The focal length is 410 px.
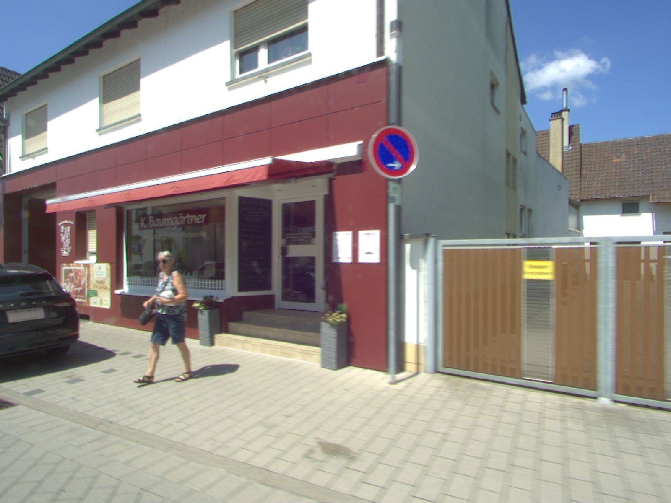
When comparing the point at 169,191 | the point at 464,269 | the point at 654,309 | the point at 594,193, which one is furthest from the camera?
the point at 594,193

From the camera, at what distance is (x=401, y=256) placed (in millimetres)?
5376

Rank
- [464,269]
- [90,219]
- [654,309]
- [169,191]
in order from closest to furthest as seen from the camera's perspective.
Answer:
[654,309], [464,269], [169,191], [90,219]

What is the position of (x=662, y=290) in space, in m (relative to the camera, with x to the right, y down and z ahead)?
(3.22, 0.37, 4.21)

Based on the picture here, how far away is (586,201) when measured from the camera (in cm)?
2342

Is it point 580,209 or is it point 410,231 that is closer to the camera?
point 410,231

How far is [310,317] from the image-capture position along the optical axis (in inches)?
270

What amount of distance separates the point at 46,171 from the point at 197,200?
6.41m

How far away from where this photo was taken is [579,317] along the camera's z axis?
456 centimetres

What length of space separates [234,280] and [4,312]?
10.9ft

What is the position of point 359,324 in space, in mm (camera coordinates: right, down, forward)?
(330, 963, 5676)

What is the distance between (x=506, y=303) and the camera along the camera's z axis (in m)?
4.95

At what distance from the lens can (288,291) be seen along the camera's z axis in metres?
9.38

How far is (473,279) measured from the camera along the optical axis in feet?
17.0

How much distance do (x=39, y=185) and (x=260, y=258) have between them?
8.22m

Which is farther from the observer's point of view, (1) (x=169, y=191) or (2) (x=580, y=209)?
(2) (x=580, y=209)

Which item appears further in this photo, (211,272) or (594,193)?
(594,193)

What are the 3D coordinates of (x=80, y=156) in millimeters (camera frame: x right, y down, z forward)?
(-6406, -2287, 10090)

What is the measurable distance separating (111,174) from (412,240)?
739 cm

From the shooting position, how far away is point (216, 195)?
24.8 ft

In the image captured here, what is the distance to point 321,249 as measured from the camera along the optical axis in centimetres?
735

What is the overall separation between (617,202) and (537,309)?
22.5 metres

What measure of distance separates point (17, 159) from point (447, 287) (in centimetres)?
1413
